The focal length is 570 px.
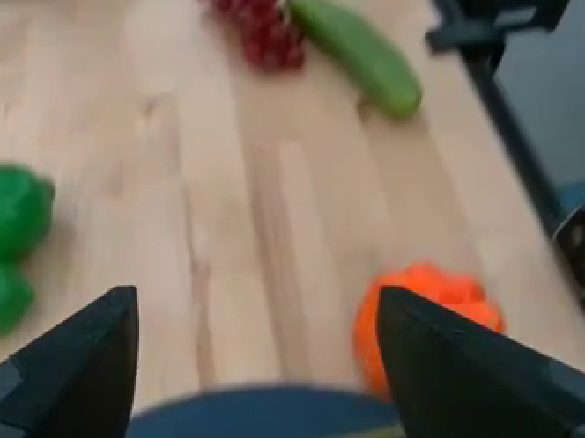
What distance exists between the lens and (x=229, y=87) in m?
0.482

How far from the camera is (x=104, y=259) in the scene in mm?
391

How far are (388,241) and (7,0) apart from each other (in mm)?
468

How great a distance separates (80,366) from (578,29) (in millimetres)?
1923

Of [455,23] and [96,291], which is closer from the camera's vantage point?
[96,291]

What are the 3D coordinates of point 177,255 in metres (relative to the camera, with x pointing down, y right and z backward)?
(0.026, -0.081, -0.392)

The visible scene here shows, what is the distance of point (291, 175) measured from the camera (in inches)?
16.92

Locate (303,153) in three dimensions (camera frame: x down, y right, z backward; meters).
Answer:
(-0.049, 0.007, -0.440)

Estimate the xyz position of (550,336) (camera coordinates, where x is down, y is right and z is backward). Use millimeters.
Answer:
(70, 149, -361)

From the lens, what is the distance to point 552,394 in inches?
2.73

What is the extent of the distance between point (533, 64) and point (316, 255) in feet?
4.842

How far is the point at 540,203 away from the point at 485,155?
1.98 inches

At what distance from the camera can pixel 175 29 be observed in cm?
52.6

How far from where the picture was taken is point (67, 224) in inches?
16.09

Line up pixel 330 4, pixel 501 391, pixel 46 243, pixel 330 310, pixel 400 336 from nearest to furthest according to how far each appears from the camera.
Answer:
pixel 501 391 < pixel 400 336 < pixel 330 310 < pixel 46 243 < pixel 330 4

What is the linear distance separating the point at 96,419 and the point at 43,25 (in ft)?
1.830

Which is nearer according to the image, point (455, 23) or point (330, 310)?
point (330, 310)

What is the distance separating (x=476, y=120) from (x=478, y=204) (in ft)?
0.257

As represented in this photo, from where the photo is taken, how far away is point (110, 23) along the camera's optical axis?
1.754ft

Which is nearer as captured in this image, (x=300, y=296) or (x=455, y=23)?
(x=300, y=296)

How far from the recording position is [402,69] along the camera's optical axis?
17.51 inches

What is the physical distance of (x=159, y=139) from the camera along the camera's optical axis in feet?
1.481

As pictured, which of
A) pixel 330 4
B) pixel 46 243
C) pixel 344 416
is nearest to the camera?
pixel 344 416
